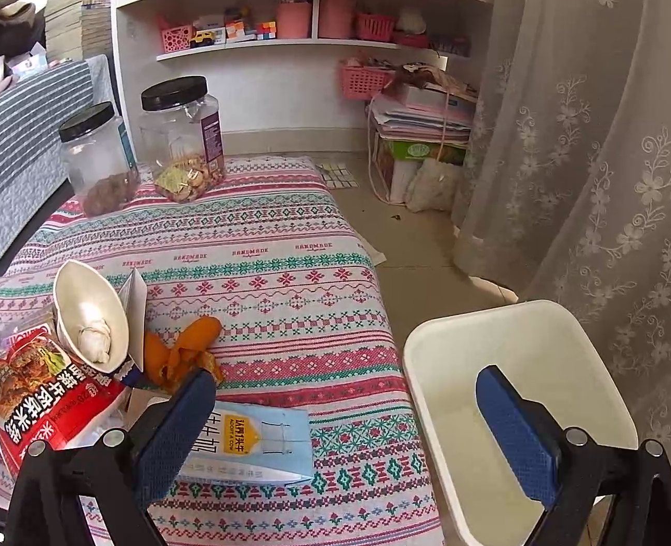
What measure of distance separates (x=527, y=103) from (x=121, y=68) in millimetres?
889

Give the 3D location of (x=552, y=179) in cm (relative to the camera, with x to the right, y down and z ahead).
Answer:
(38.4, -17.0, 45.9)

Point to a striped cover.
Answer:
(0, 161)

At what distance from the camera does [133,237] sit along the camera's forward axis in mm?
366

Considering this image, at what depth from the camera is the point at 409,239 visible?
2.662 ft

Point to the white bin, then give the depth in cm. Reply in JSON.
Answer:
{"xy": [462, 410], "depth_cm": 36.1}

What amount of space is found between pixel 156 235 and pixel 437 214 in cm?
75.4

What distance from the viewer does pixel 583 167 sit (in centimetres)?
40.1

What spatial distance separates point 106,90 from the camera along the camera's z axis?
0.71 metres

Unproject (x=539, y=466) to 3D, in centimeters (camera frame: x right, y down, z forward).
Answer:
(5.0, 4.8, 5.7)

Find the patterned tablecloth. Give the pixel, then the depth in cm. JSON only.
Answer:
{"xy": [286, 265], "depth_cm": 33.8}

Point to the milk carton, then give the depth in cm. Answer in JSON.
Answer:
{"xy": [254, 442], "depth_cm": 17.2}

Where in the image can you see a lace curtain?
[634,176]

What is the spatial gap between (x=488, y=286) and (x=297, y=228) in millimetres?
520

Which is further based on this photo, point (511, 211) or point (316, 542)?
point (511, 211)

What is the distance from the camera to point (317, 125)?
1130 mm

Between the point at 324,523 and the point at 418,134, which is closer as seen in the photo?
the point at 324,523

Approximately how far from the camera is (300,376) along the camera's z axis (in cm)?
24.7

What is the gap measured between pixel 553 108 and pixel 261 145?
3.349 feet

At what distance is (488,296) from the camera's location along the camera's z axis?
26.56 inches

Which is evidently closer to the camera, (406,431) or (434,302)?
(406,431)

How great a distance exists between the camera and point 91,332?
0.619ft
